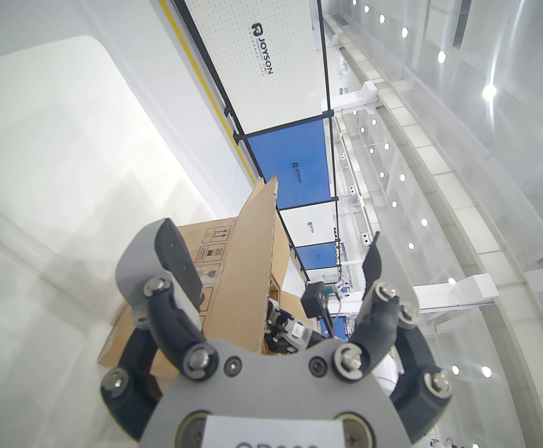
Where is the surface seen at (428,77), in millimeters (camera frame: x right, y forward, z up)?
(4077, 5134, 3962)

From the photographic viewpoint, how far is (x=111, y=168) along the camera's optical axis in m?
0.312

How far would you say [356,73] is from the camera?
6.840 m

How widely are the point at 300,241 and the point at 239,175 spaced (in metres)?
2.366

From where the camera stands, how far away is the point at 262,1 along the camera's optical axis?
1.493 meters

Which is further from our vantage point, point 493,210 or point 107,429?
point 493,210

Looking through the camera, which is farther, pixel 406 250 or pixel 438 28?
pixel 406 250

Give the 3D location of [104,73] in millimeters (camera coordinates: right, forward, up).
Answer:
(-289, 313, 251)

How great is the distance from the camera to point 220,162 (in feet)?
6.575

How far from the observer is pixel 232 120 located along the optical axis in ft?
7.879

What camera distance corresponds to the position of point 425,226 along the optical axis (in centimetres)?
566.0

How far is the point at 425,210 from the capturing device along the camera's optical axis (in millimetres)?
5645

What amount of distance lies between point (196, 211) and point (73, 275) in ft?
0.967

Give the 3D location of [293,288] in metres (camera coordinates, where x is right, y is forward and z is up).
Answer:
(0.367, 4.410, -1.409)

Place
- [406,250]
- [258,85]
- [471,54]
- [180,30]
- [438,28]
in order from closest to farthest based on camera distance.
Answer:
[180,30] < [258,85] < [471,54] < [438,28] < [406,250]

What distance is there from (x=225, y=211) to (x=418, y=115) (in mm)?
6802

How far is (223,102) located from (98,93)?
2260mm

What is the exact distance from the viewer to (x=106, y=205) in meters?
0.297

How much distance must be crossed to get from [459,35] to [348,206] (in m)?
5.001

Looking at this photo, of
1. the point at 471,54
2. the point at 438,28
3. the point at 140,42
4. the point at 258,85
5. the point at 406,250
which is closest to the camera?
the point at 140,42

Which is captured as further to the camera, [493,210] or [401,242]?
[401,242]

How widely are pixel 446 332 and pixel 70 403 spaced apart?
7.549 metres

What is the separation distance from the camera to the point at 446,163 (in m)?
5.232
